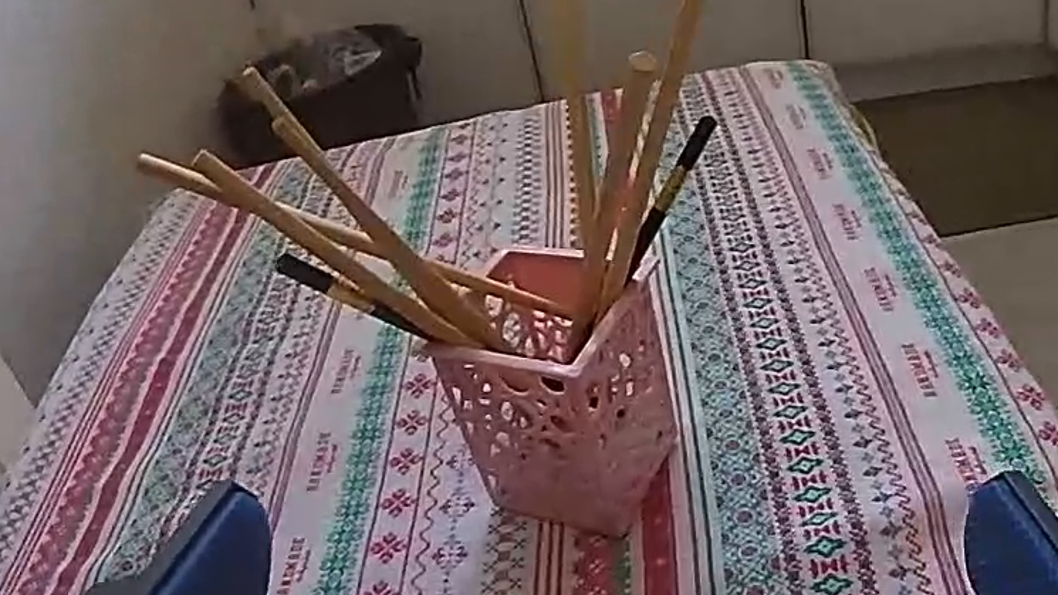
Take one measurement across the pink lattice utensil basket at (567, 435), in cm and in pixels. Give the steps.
True size ≈ 9.9 cm
Edge pixels: (538, 311), (591, 532)
Apparent size = √((591 - 538)² + (532 - 311)²) = 227 px
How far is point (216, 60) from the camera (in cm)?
107.5
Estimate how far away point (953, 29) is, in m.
1.26
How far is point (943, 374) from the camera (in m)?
0.41
